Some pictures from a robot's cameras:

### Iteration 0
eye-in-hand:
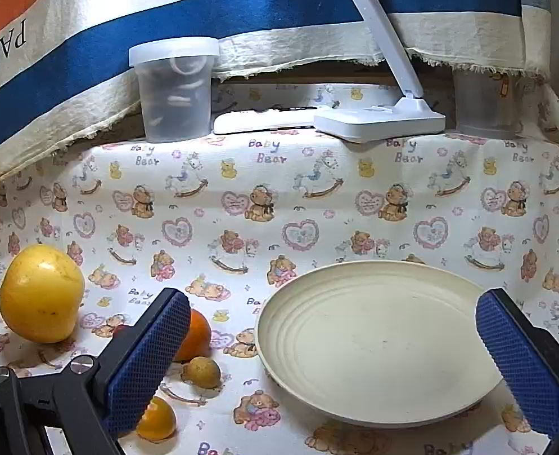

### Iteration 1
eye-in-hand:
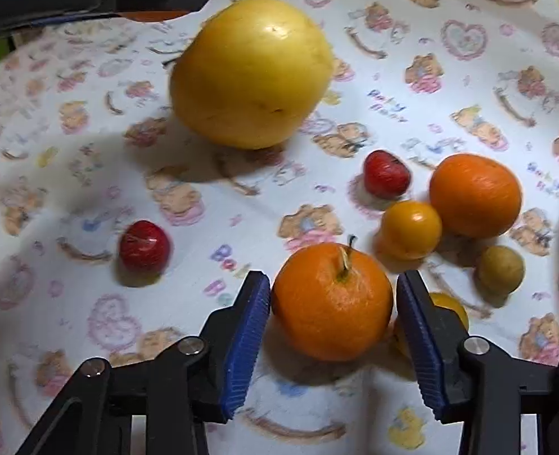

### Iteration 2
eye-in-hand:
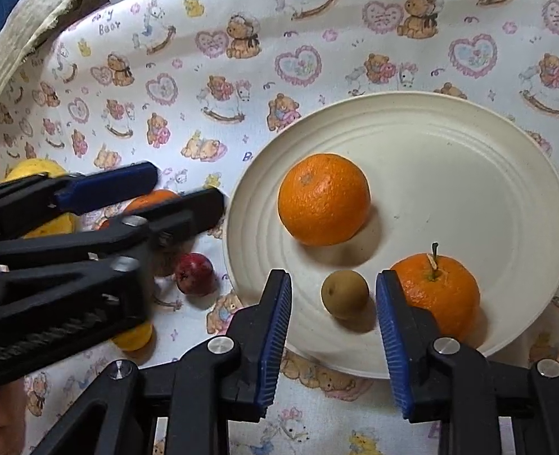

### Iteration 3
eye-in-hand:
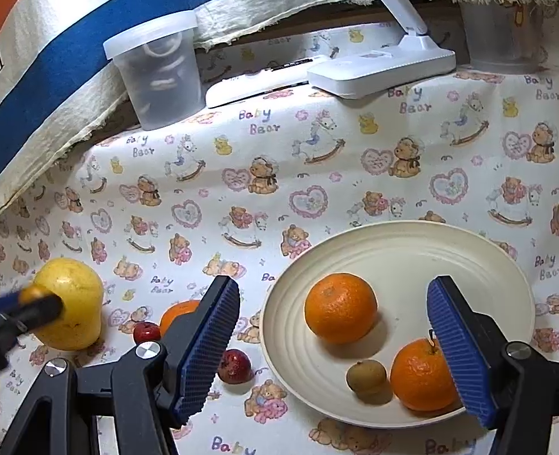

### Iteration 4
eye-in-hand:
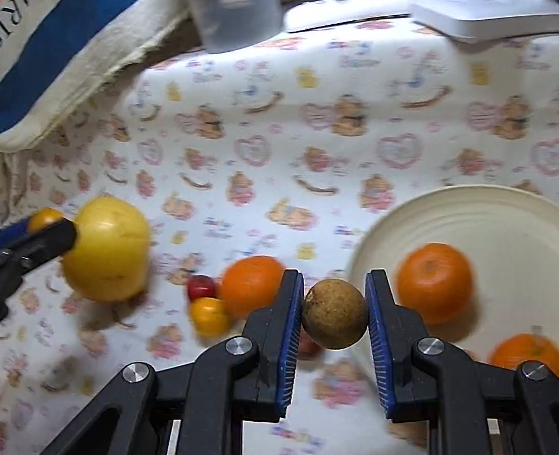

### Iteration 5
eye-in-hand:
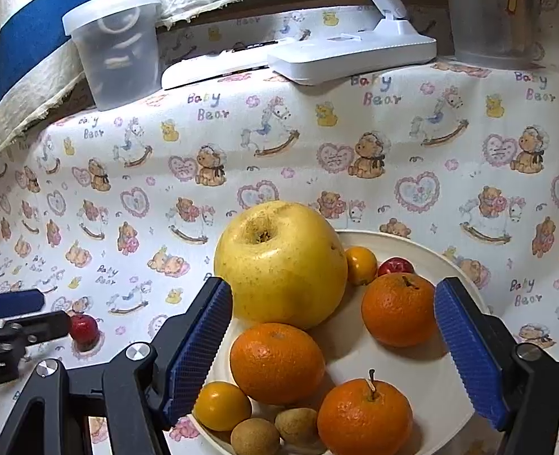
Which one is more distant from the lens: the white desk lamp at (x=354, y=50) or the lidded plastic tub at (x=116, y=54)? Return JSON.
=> {"answer": "lidded plastic tub"}
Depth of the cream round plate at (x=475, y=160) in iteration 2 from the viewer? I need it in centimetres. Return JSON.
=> {"answer_cm": 19.0}
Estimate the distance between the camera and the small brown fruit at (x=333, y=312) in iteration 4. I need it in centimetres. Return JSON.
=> {"answer_cm": 10.3}
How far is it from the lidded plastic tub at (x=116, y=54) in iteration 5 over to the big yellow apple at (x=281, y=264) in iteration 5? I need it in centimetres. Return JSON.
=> {"answer_cm": 24.4}
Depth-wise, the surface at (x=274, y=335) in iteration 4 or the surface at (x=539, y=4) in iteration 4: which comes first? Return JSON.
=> {"answer": "surface at (x=274, y=335) in iteration 4"}
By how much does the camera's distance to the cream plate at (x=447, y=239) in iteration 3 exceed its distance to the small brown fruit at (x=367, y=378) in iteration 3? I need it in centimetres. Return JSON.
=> {"answer_cm": 8.5}
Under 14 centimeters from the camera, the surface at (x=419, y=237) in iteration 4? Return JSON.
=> {"answer": false}
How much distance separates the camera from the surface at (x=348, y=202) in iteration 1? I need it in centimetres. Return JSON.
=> {"answer_cm": 17.9}
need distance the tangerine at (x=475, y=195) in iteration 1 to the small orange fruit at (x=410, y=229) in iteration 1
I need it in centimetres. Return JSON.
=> {"answer_cm": 3.5}
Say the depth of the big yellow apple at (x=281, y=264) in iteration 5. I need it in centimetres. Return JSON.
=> {"answer_cm": 19.0}
